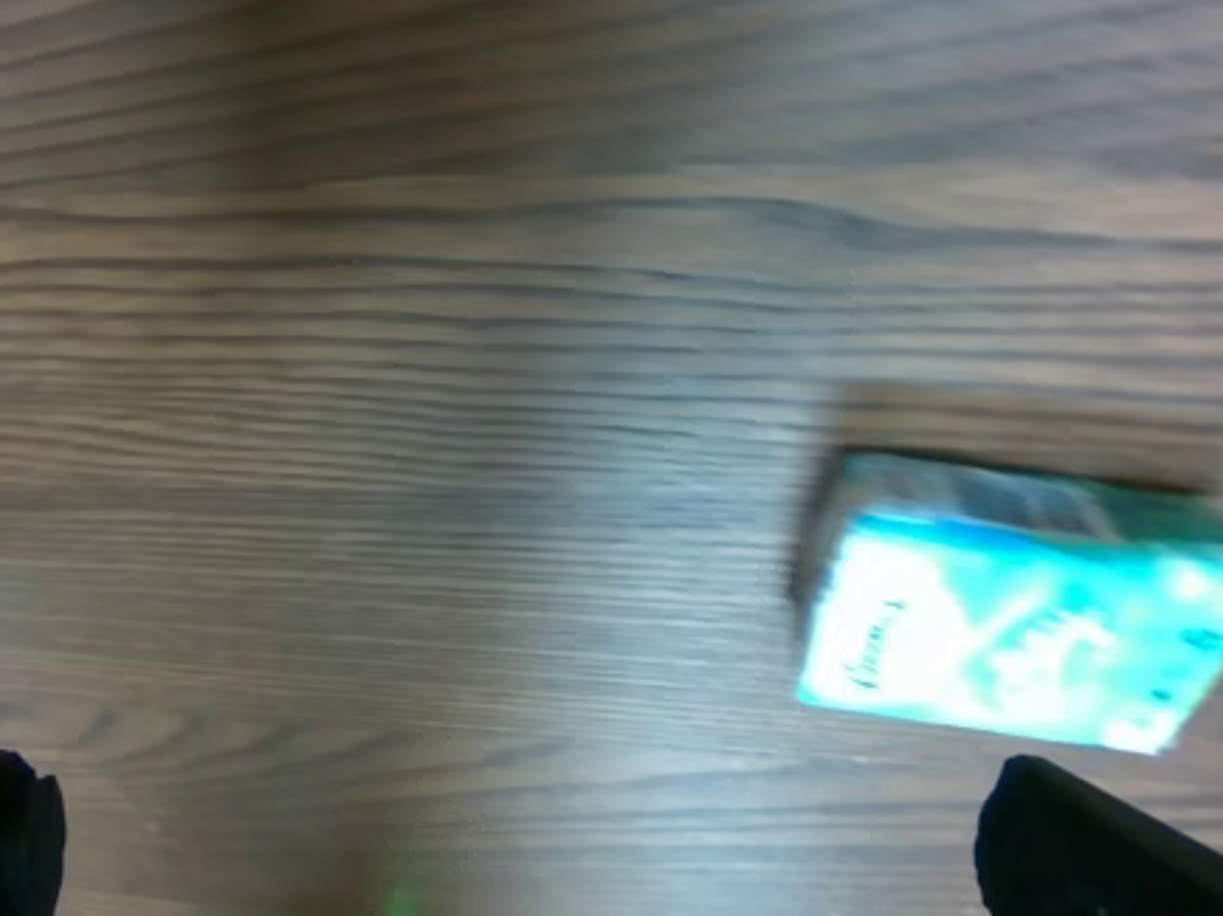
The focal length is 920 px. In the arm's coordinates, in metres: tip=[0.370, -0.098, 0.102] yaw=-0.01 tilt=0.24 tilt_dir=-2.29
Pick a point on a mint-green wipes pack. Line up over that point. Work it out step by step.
Mint-green wipes pack: pixel (1038, 607)
Spot straight below the gripper: (573, 331)
Error right in the picture ~ 0.093 m
Error up in the picture ~ -0.036 m
Picture right, in the arm's axes = (cos(yaw), sin(yaw)) = (cos(-0.01), sin(-0.01)) = (1.000, -0.010)
Picture up, in the arm's axes = (-sin(yaw), cos(yaw)) = (0.010, 1.000)
Move = error right * picture right + error up * picture up = 0.093 * (1.000, -0.010) + (-0.036) * (0.010, 1.000) = (0.093, -0.037) m
New position = tip + move = (0.370, -0.098) + (0.093, -0.037) = (0.463, -0.135) m
Distance to move = sqrt(0.093**2 + (-0.037)**2) = 0.100 m
Lined up before moving (within 0.02 m)? 0.100 >= 0.02, so no
